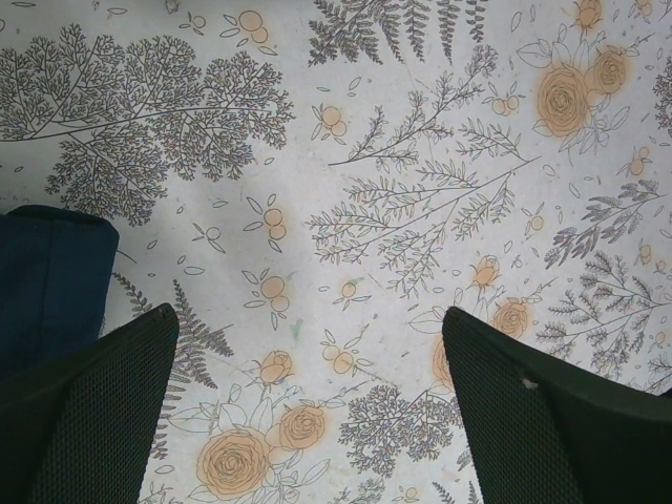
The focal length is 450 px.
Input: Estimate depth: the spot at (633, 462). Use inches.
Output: 2.4 inches
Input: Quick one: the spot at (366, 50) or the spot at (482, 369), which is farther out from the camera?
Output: the spot at (366, 50)
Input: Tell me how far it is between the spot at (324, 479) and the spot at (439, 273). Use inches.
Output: 5.4 inches
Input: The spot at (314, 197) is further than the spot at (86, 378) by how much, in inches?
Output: 5.9 inches
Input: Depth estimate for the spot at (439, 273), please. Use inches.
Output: 10.6 inches
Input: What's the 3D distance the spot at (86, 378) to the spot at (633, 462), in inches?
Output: 3.7 inches
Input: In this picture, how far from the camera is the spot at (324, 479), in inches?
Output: 10.3 inches
